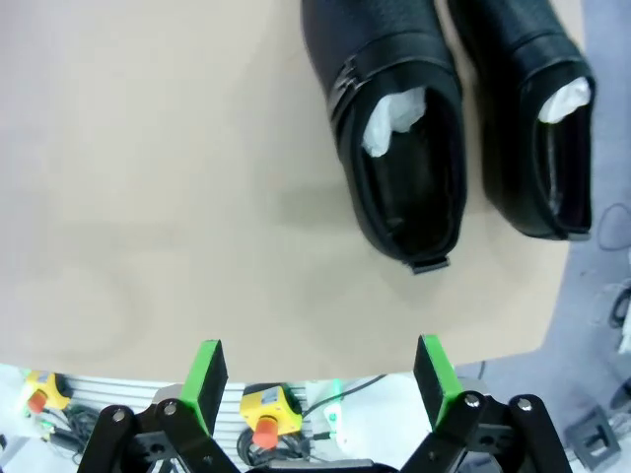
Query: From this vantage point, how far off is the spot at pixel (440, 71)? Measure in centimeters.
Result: Roughly 16 cm
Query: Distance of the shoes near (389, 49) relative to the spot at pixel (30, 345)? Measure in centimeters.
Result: Roughly 53 cm
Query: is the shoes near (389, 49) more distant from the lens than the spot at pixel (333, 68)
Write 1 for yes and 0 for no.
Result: 0
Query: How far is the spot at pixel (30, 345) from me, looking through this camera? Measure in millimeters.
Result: Roughly 367 mm
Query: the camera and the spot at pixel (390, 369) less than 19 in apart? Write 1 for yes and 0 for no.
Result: 1
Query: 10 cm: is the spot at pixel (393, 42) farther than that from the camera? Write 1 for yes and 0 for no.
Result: 1
